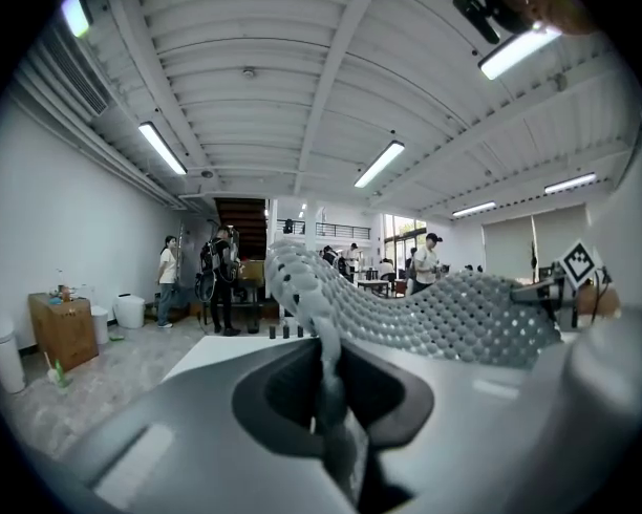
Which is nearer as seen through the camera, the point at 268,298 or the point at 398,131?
the point at 398,131

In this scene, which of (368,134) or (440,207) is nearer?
(368,134)

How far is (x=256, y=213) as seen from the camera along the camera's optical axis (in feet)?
12.464

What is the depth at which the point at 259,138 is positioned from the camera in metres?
1.846

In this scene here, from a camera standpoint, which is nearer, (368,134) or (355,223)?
(368,134)

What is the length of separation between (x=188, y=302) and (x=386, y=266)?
497.6 cm

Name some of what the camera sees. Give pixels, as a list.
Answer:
- mat [436,317]

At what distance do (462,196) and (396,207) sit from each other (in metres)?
1.694

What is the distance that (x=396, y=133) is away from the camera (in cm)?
166.7

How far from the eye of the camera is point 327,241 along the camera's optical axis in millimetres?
4855

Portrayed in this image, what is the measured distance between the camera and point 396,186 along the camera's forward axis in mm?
2758

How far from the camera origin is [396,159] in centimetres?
221.3

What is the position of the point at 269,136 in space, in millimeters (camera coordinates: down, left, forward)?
(-1653, 719, 1827)

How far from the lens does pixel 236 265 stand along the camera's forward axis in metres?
2.930

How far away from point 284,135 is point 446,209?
402.0 cm

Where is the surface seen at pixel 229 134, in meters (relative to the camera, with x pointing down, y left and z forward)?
(-1.664, 1.252, 1.674)

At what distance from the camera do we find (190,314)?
267.0cm

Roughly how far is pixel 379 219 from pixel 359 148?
2.971 m
